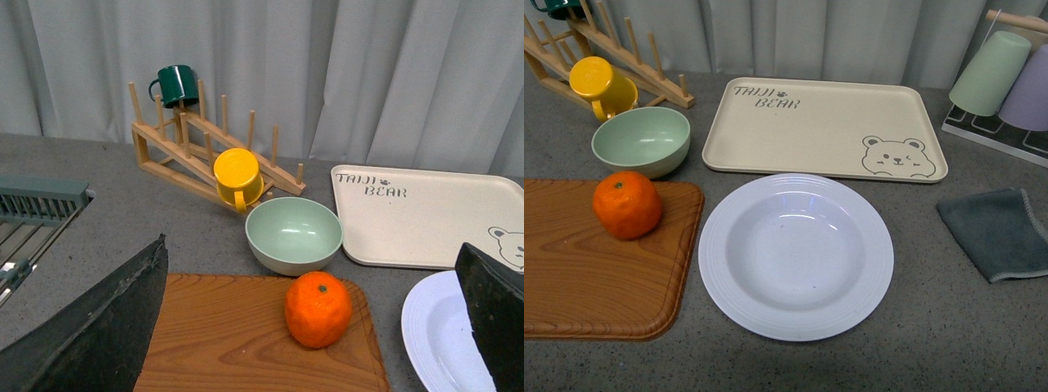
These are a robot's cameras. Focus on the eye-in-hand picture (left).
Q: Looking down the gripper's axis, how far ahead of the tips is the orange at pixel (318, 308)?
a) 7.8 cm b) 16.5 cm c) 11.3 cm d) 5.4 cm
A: b)
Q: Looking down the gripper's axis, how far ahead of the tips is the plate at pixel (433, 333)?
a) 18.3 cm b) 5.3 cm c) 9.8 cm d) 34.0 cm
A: a)
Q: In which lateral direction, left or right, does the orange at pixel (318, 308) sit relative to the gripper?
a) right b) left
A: a)
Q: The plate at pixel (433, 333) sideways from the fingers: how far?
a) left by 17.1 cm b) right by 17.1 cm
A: b)
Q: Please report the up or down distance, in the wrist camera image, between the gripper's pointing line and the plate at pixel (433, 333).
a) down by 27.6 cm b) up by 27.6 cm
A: a)
